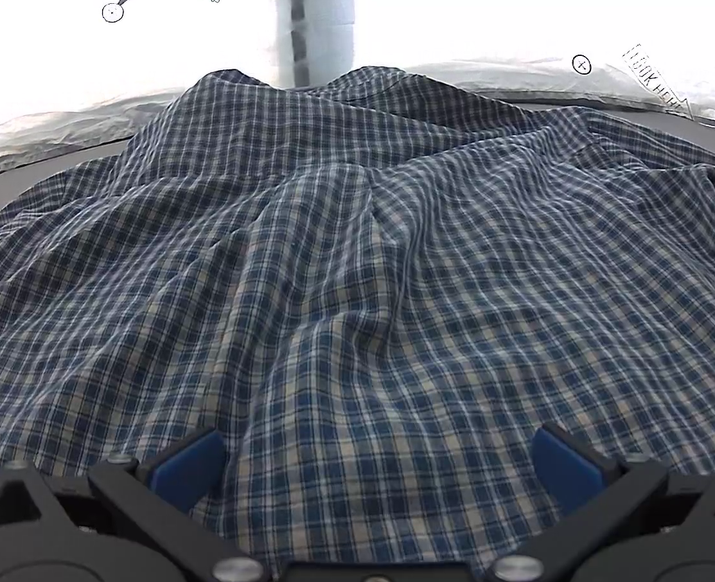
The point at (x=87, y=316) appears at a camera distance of 7.8in.
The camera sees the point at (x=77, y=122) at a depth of 18.0in.
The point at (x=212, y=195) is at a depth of 10.9in.
